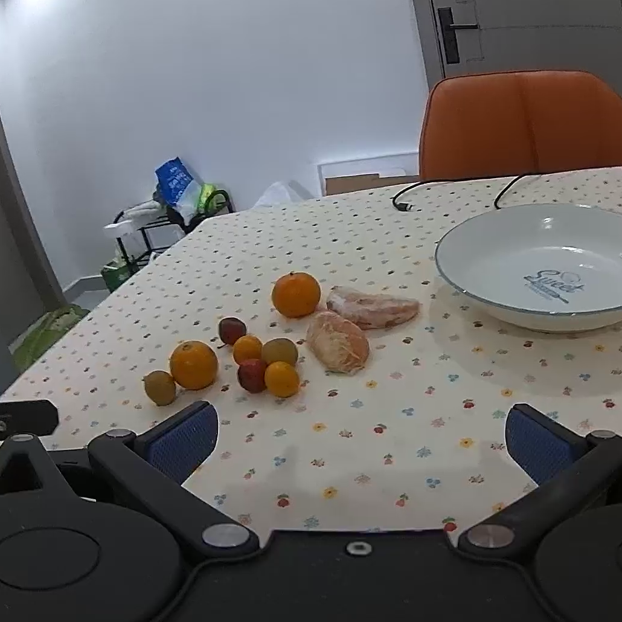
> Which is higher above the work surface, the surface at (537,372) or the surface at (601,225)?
It's the surface at (601,225).
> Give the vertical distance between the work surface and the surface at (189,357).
It's 0.028 m up.
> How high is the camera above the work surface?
It's 0.200 m up.
